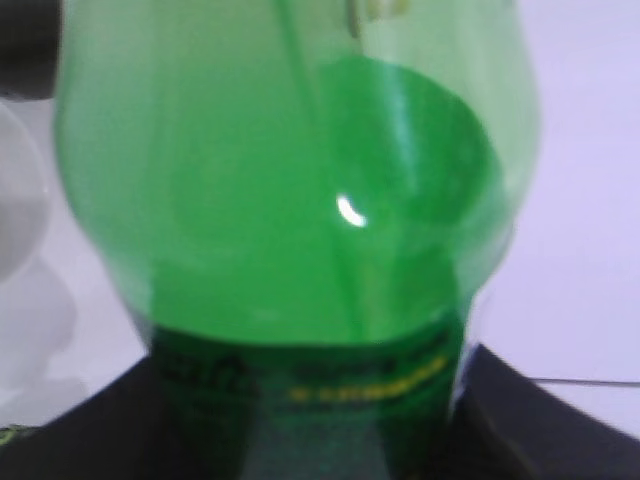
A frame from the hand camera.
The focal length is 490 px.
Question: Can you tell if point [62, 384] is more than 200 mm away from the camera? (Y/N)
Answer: Y

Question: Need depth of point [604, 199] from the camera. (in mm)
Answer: about 337 mm

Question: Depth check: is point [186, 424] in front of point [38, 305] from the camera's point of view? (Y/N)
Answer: Y

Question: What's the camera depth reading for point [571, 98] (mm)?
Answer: about 339 mm

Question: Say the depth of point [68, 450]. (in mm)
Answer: about 61 mm

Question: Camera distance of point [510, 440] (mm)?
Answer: about 61 mm

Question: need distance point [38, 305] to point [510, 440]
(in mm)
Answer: about 291 mm

